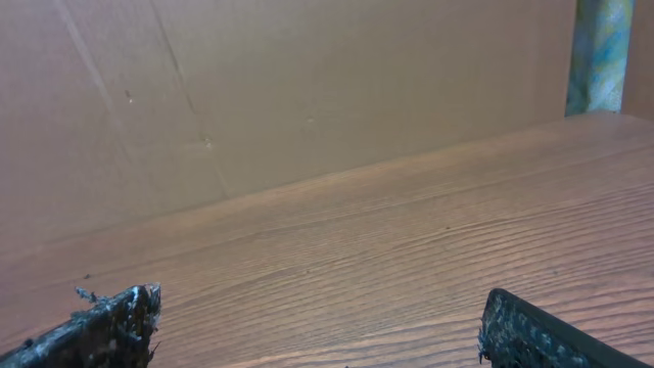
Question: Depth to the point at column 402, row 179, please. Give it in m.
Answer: 0.556 metres

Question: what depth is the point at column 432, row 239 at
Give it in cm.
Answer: 39.8 centimetres

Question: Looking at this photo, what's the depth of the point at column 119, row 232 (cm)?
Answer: 63.8 centimetres

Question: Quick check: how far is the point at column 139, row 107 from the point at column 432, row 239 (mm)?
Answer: 528 millimetres

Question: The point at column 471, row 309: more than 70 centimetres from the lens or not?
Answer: No

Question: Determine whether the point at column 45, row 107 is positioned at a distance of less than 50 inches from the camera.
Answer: Yes

